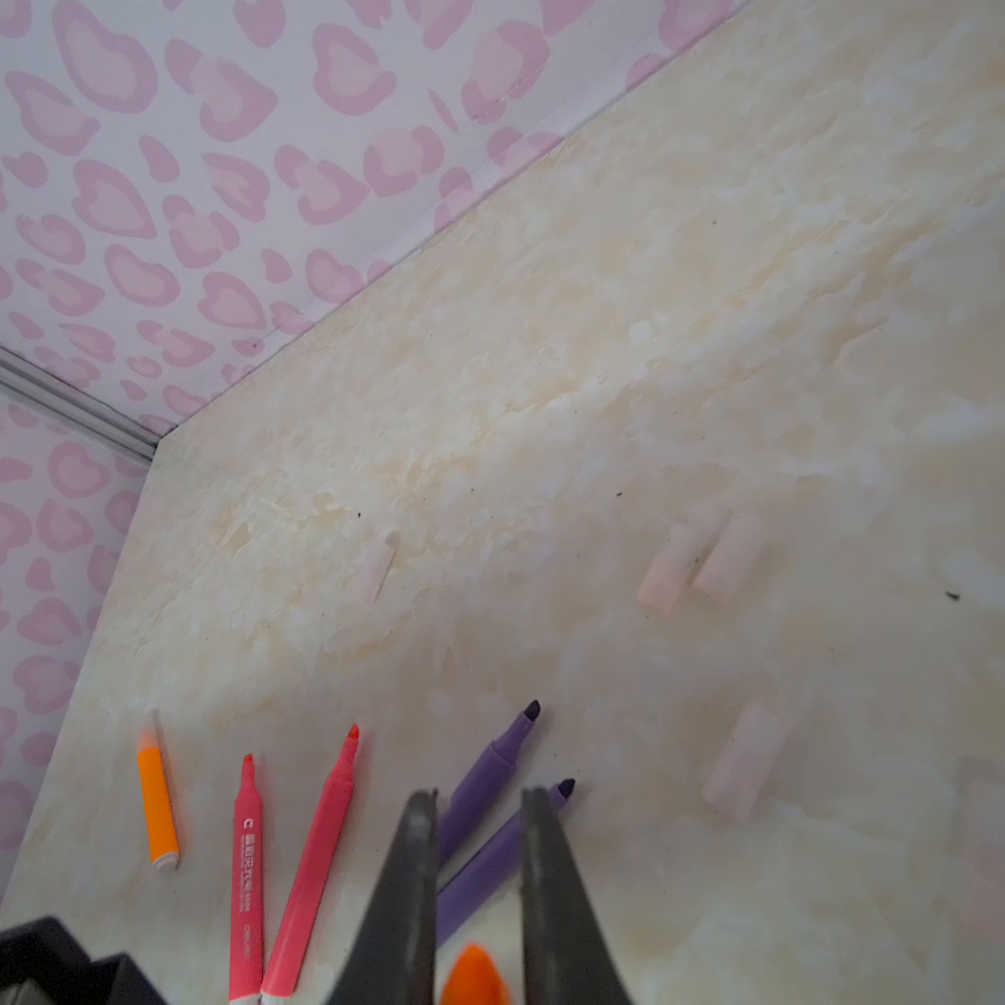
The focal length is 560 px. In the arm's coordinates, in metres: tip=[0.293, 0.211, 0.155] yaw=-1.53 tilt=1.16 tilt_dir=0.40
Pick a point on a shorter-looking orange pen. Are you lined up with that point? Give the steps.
Shorter-looking orange pen: at (150, 759)
Where the gripper would land, going straight down: (737, 855)
Gap right in the picture ≈ -0.408 m
Gap up in the picture ≈ 0.073 m
Picture right, in the arm's axes = (cos(yaw), sin(yaw)) = (cos(-1.53), sin(-1.53)) = (0.041, -0.999)
Picture up, in the arm's axes = (-sin(yaw), cos(yaw)) = (0.999, 0.041)
Move = gap right × picture right + gap up × picture up = -0.408 × (0.041, -0.999) + 0.073 × (0.999, 0.041) = (0.056, 0.411) m
Goal = tip + move = (0.293, 0.211) + (0.056, 0.411) = (0.349, 0.622) m
Length of the move = √(0.056² + 0.411²) = 0.415 m
Lined up (within 0.02 m)? 0.415 ≥ 0.02, so no
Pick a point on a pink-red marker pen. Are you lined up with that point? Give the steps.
Pink-red marker pen: at (250, 807)
Where the gripper would land, going straight down: (737, 855)
Gap right in the picture ≈ -0.272 m
Gap up in the picture ≈ 0.032 m
Picture right, in the arm's axes = (cos(yaw), sin(yaw)) = (cos(-1.53), sin(-1.53)) = (0.041, -0.999)
Picture up, in the arm's axes = (-sin(yaw), cos(yaw)) = (0.999, 0.041)
Move = gap right × picture right + gap up × picture up = -0.272 × (0.041, -0.999) + 0.032 × (0.999, 0.041) = (0.021, 0.273) m
Goal = tip + move = (0.293, 0.211) + (0.021, 0.273) = (0.314, 0.484) m
Length of the move = √(0.021² + 0.273²) = 0.274 m
Lined up (within 0.02 m)? 0.274 ≥ 0.02, so no
